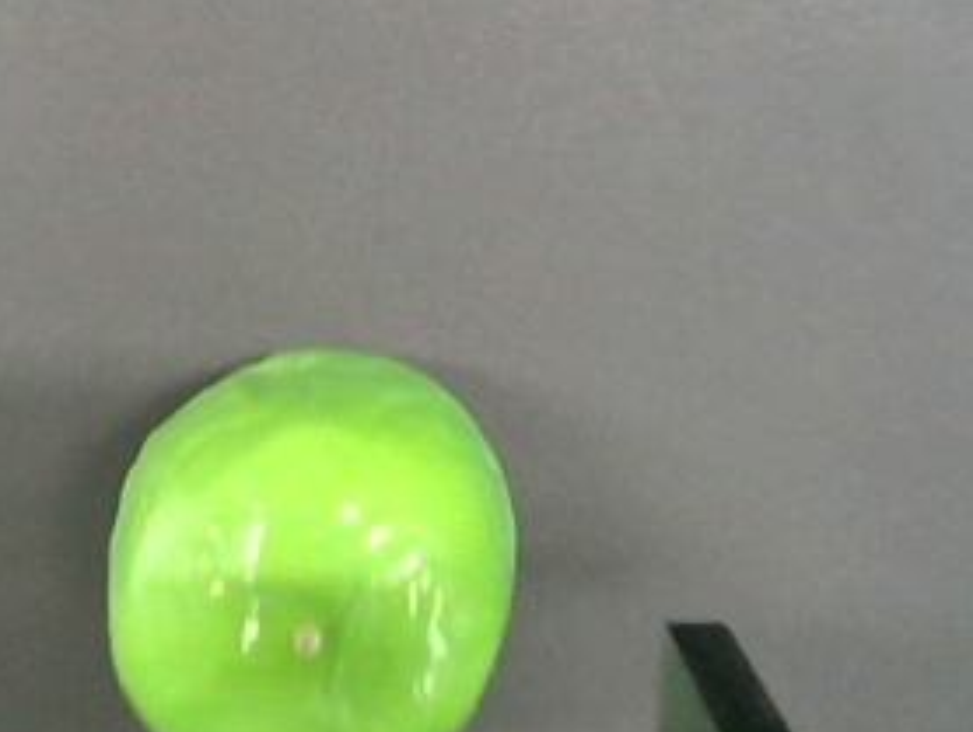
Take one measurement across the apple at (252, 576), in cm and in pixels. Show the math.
Real size ≈ 6.9 cm
Edge pixels: (110, 576), (516, 576)
Size in pixels = 516 − 110 = 406 px
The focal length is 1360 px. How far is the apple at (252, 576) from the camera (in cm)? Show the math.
Distance from the camera = focal length × real size / size in pixels = 1360 × 6.9 / 406 = 23.1 cm
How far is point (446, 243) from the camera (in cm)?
28.0
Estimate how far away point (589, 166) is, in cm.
27.9
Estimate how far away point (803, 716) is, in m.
0.286
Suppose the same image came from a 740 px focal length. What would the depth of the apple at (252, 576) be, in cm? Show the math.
Distance from the camera = focal length × real size / size in pixels = 740 × 6.9 / 406 = 12.6 cm
